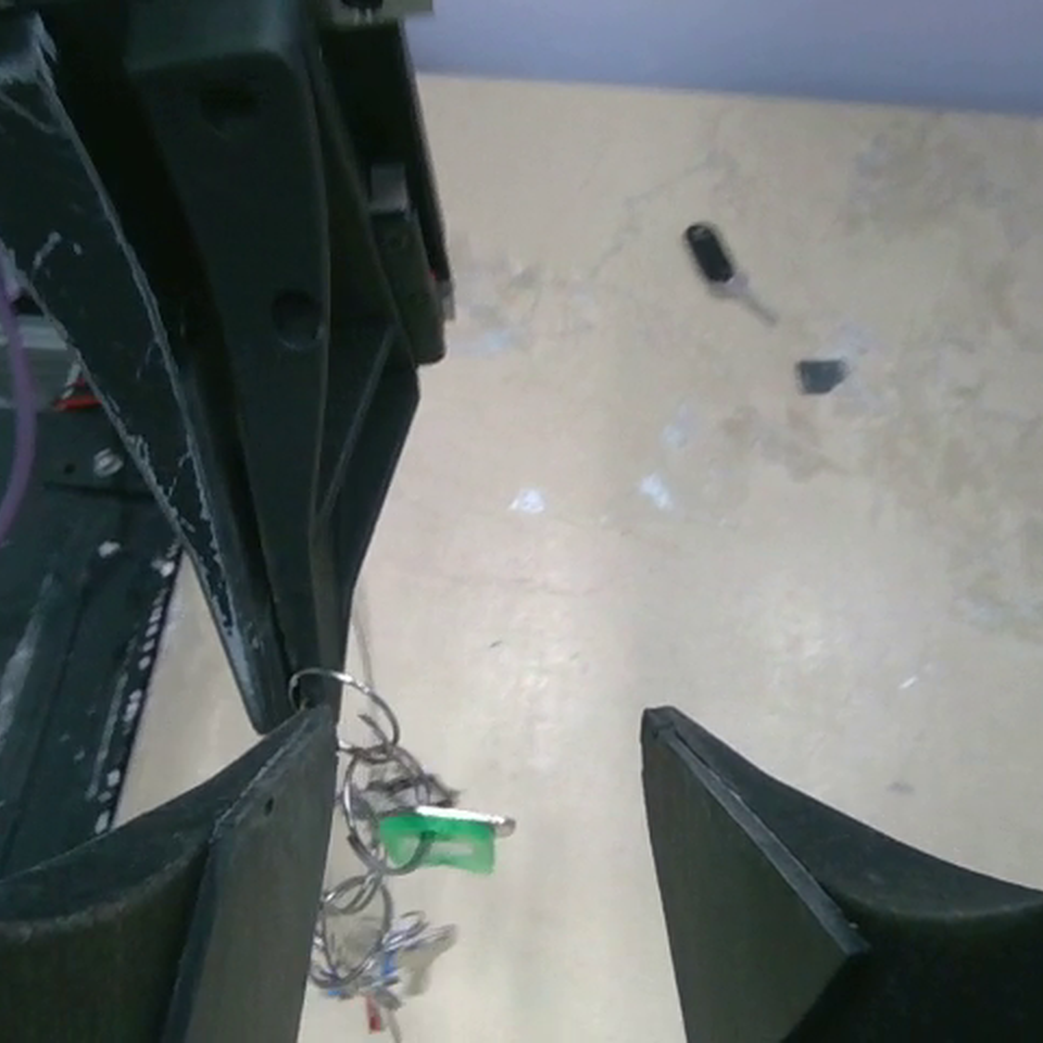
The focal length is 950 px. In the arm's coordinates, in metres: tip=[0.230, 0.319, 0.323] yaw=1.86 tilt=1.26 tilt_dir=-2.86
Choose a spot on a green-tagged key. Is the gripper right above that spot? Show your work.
Green-tagged key: pixel (424, 824)
Spot straight below the gripper: (474, 889)
Error right in the picture ≈ -0.011 m
Error up in the picture ≈ -0.013 m, ignoring height (the point only appears above the landing spot because of the viewpoint)
Picture right, in the arm's axes = (cos(yaw), sin(yaw)) = (cos(1.86), sin(1.86)) = (-0.285, 0.958)
Picture up, in the arm's axes = (-sin(yaw), cos(yaw)) = (-0.958, -0.285)
Move = error right × picture right + error up × picture up = -0.011 × (-0.285, 0.958) + (-0.013) × (-0.958, -0.285) = (0.016, -0.007) m
Target = tip + move = (0.230, 0.319) + (0.016, -0.007) = (0.246, 0.312) m
Distance to move = √(0.016² + (-0.007)²) = 0.017 m
Lined up (within 0.02 m)? 0.017 < 0.02, so yes
